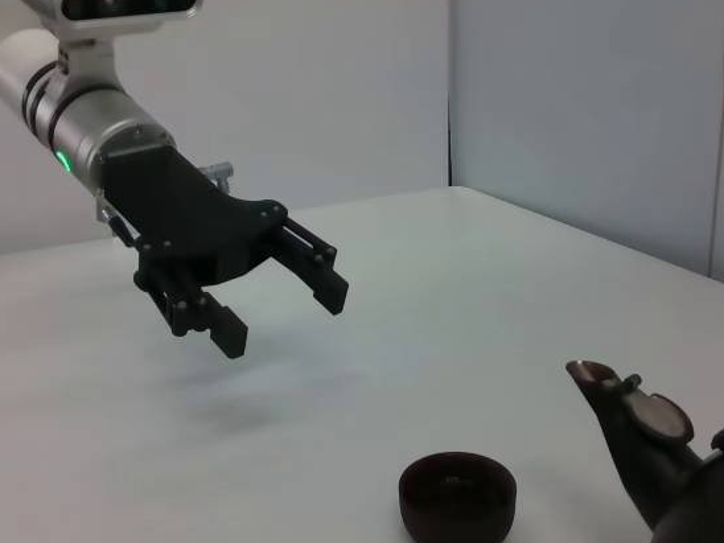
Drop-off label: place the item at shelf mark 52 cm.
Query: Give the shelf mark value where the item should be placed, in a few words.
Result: 52 cm
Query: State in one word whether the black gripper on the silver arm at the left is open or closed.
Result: Open
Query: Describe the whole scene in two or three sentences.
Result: A silver robot arm with a black two-fingered gripper reaches in from the upper left over a smooth white surface. A small dark round bowl-like object sits near the bottom, and part of another dark gripper-like device shows at the lower right. Plain pale panels stand behind.
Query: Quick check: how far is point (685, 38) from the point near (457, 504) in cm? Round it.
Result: 46 cm
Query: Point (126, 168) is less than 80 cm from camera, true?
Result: Yes
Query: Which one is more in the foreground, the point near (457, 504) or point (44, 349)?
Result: The point near (457, 504)
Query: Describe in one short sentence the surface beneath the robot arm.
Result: It is a smooth, plain white tabletop-like surface.
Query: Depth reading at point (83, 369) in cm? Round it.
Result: 54 cm
